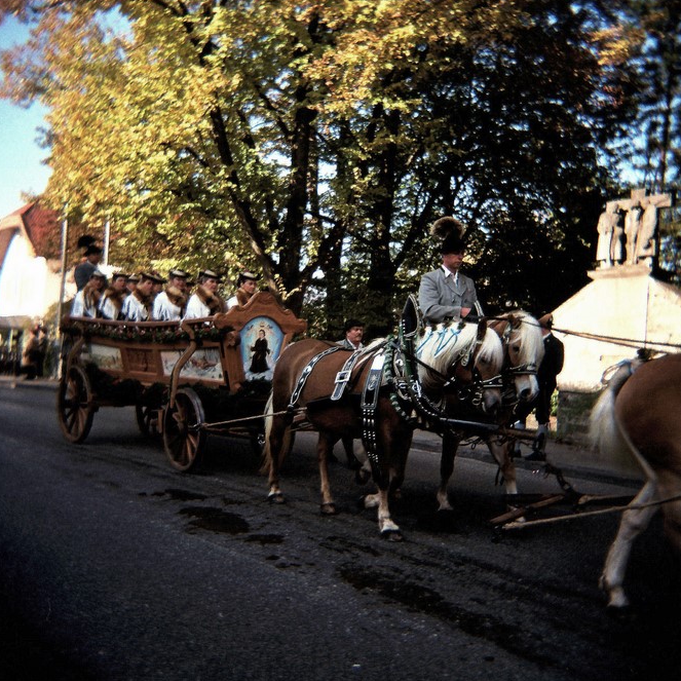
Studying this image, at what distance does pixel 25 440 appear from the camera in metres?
8.45

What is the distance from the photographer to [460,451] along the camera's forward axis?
360 inches

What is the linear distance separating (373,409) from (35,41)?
336 cm

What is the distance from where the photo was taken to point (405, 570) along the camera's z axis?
4.30 metres

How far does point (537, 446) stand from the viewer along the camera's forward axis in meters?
4.36

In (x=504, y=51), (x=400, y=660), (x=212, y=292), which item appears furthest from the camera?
(x=212, y=292)

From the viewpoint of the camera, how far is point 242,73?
5.66m

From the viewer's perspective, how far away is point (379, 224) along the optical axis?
533 centimetres

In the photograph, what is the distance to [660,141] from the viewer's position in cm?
335

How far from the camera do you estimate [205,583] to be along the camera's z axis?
4.02m

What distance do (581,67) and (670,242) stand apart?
149 cm

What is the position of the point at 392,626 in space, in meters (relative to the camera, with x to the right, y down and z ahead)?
(0.26, 1.41, 3.47)

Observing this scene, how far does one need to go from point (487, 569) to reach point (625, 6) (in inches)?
126

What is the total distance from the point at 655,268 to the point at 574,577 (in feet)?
6.23

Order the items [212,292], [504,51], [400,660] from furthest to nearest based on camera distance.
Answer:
[212,292]
[504,51]
[400,660]

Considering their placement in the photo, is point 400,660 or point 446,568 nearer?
point 400,660

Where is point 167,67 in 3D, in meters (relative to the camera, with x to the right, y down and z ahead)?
(-1.59, -2.52, 6.35)

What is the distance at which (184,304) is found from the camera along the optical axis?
8.09m

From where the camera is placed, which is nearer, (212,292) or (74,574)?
(74,574)

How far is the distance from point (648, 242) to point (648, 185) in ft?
0.96

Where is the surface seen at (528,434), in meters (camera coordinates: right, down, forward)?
(1.20, 0.60, 4.48)

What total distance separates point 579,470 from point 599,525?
1.67 m

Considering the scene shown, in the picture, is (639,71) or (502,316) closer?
(639,71)
